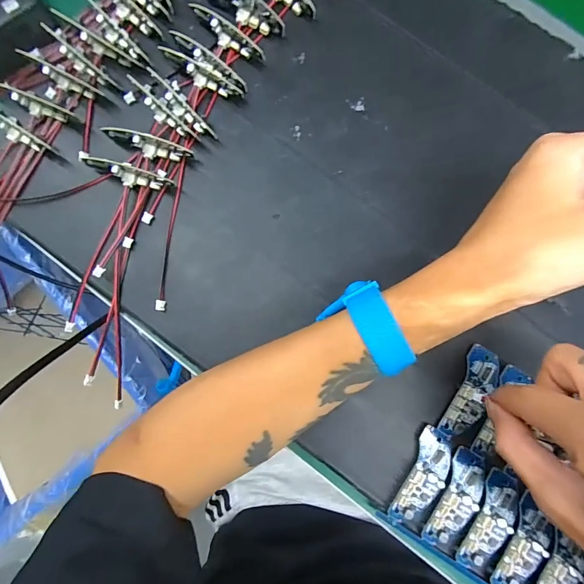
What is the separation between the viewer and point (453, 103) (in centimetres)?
27.2

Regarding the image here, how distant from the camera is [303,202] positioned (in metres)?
0.27

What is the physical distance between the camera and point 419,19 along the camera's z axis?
0.28 meters

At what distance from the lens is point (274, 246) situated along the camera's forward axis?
262mm

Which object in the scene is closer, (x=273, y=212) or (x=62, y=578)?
(x=62, y=578)

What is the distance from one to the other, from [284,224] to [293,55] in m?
0.13

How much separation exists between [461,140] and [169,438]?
0.28 m

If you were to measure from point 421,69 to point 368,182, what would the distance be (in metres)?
0.10

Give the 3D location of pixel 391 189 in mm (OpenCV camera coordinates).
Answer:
(73, -75, 263)

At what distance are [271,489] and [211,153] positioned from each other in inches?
14.17

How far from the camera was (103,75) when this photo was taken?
0.26 metres

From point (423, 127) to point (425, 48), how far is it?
62mm

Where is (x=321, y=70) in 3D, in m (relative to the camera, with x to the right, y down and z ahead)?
(0.022, -0.170, 0.275)

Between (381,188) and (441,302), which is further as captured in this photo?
(381,188)

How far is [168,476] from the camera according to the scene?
0.20 metres

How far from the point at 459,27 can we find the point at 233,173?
206 millimetres

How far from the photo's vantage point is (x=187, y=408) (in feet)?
0.66

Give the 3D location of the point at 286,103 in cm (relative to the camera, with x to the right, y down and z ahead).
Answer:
(-0.4, -14.3, 27.2)

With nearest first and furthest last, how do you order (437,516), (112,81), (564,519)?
(564,519) < (437,516) < (112,81)

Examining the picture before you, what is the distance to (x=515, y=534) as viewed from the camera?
0.24 m

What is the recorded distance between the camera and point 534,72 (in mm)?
272

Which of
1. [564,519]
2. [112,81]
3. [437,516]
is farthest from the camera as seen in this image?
[112,81]

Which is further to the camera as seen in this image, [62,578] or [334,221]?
[334,221]
